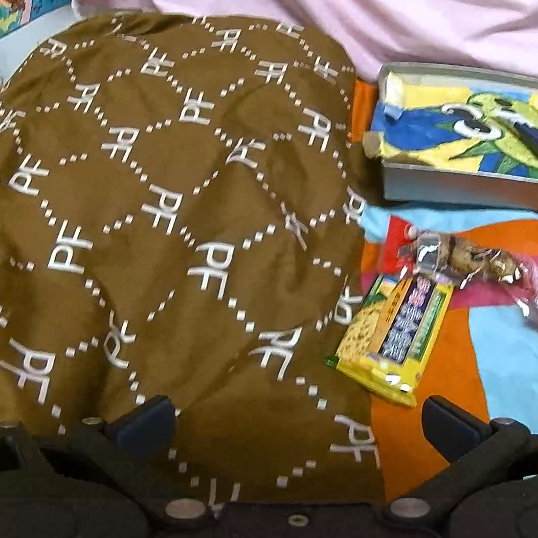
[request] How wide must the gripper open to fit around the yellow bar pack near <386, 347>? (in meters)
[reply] 0.051
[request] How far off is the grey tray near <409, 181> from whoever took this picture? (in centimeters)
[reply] 28.6
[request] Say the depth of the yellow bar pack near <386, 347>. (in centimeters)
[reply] 21.5
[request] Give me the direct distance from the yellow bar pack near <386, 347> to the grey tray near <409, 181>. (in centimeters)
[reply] 14.8
